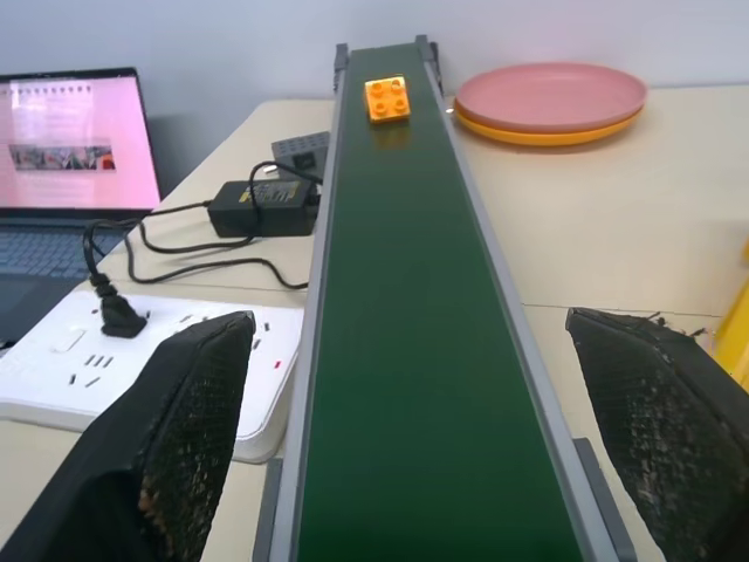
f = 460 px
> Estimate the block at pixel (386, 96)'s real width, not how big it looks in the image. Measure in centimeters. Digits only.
3.5
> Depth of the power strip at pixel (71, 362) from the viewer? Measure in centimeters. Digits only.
27.7
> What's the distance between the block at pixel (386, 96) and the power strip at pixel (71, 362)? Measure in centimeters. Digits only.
30.3
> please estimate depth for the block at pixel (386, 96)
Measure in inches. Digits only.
15.3
